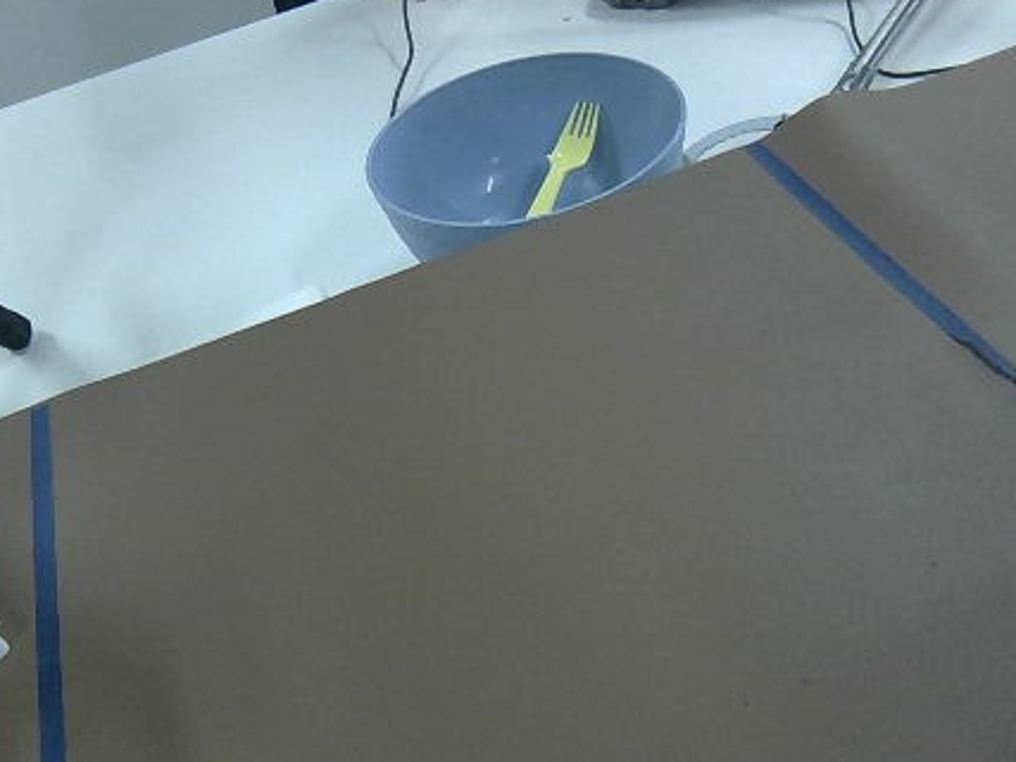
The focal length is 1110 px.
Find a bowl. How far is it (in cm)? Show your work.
Pixel: (458, 163)
Opposite edges: (375, 194), (674, 84)
Span in the image = √((674 - 375)² + (194 - 84)²) = 319 px
Real span ≈ 19.3 cm
Depth = focal length × real span / span in the image = 1110 × 19.3 / 319 = 67.2 cm
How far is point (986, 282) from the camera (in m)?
0.491
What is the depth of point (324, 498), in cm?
48.7
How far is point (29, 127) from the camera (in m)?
1.023
